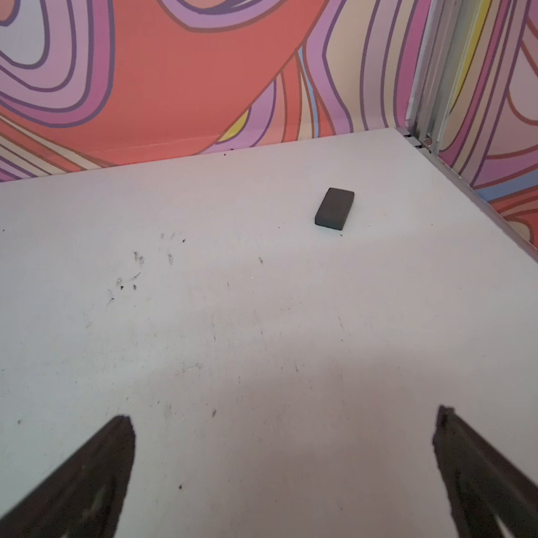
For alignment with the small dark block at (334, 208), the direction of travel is right.
